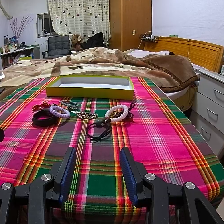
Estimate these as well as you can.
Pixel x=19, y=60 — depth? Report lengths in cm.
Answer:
It's 196.5 centimetres away.
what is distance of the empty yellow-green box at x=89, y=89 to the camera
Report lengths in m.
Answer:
It's 0.399 metres away.
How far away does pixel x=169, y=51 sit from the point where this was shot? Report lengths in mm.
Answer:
1579 millimetres or so.
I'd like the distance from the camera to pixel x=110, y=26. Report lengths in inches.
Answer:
Roughly 96.4 inches.
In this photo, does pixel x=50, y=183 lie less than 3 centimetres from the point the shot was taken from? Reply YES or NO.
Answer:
NO
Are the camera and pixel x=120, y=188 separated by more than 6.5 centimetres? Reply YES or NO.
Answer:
YES
